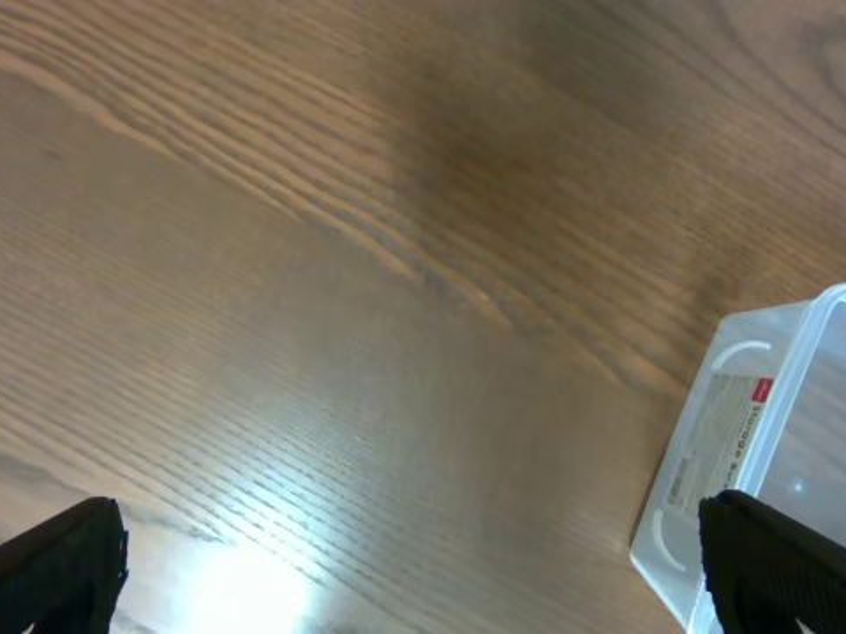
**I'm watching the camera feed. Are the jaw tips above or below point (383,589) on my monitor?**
above

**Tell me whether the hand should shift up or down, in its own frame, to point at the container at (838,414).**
down

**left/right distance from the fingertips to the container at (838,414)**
253 millimeters to the right

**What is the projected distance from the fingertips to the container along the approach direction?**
220 millimeters

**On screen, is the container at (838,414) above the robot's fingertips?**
yes

